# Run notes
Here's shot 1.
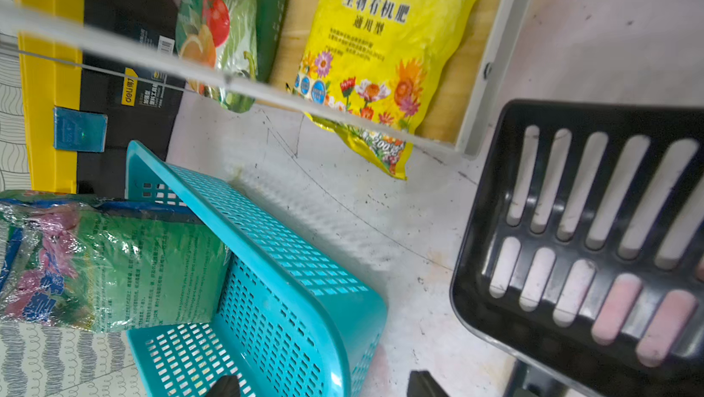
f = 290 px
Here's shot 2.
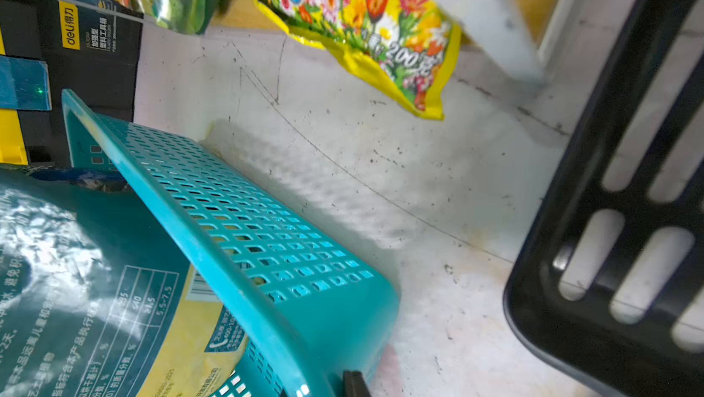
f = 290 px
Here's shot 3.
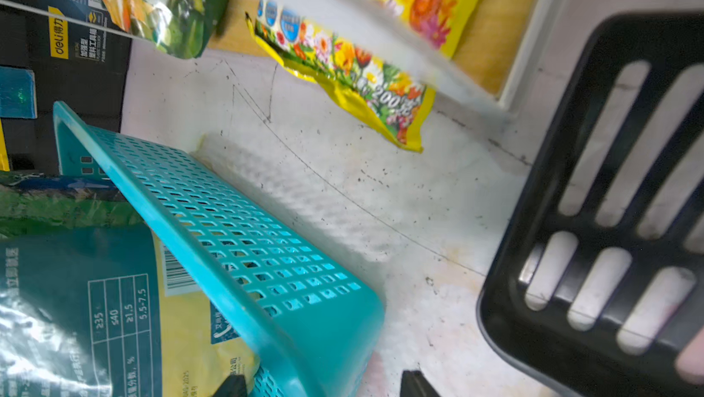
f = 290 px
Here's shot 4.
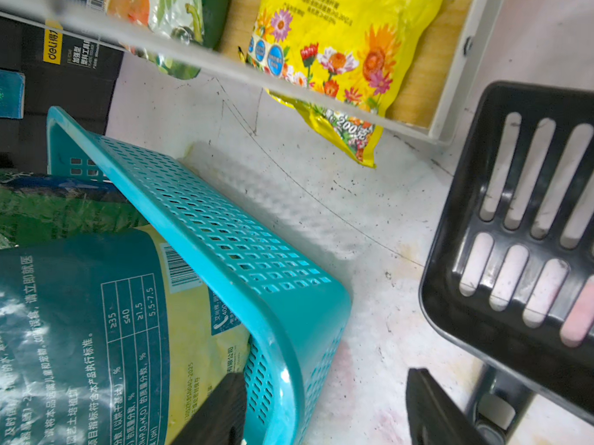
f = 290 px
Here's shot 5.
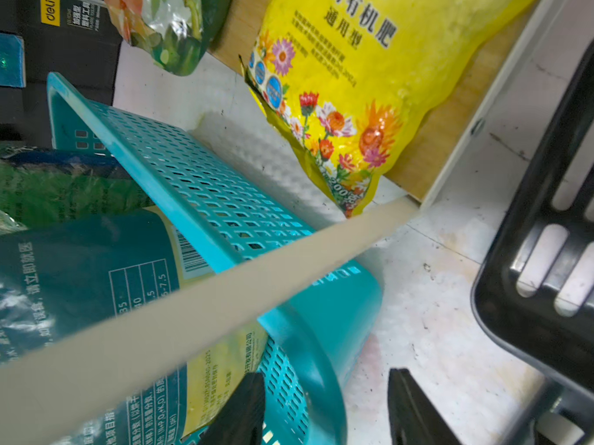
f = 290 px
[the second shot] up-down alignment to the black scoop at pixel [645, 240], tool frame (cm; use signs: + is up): 4.0
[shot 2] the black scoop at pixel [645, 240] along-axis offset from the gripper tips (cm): 2.3
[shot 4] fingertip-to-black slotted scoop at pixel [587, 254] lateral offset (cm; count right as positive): 11.7
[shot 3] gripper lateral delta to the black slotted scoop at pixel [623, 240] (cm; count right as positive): 11.2
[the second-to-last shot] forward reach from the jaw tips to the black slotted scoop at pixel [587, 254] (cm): 4.8
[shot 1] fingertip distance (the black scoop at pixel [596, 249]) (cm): 14.5
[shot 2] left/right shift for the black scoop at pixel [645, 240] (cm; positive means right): 11.0
